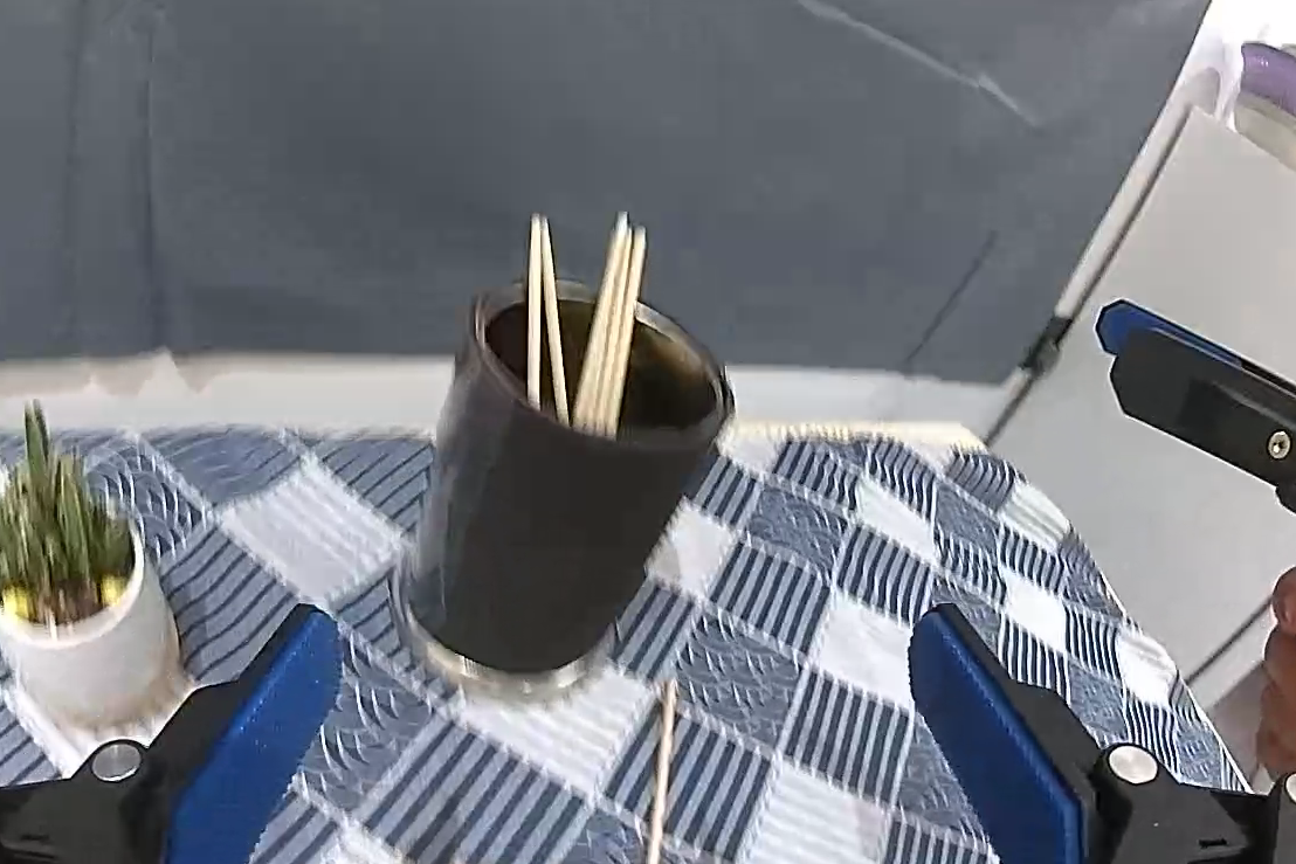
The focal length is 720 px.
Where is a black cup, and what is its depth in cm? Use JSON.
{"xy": [542, 518], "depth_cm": 25.7}
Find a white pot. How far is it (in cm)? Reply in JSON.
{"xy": [112, 665], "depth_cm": 20.6}
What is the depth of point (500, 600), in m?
0.287
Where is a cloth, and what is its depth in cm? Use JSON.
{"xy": [828, 856], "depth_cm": 29.9}
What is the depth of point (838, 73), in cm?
45.1
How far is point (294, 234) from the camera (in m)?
0.381
